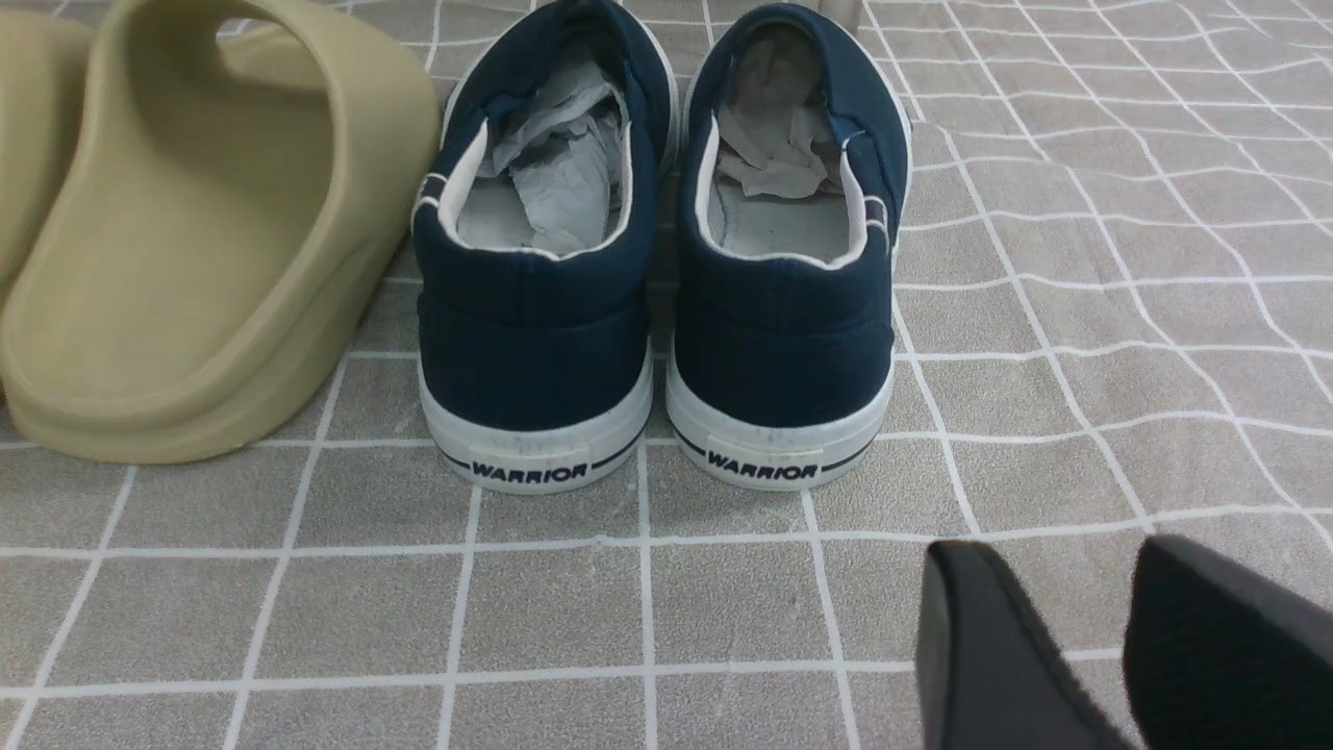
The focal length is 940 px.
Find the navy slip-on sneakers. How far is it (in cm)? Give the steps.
Position in the image: (531, 343)
Edge pixels: (413, 233), (649, 254)
Span in pixels = sqrt((649 - 413)^2 + (254 - 233)^2) = 237 px
True span ≈ 6.2 cm
Depth = focal length * true span / span in pixels = 940 * 6.2 / 237 = 24.6 cm
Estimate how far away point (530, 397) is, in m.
0.25
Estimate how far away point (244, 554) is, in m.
0.26
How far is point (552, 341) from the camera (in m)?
0.24
